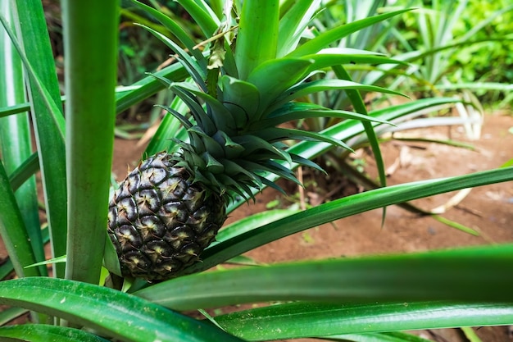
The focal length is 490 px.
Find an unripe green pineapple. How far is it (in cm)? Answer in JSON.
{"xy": [162, 218], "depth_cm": 46.3}
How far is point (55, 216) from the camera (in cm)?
48.0
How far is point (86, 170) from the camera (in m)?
0.336
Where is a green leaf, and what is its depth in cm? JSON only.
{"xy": [357, 129], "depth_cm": 60.5}
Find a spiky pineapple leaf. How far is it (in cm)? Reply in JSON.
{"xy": [312, 113], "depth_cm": 45.7}
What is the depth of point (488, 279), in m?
0.234
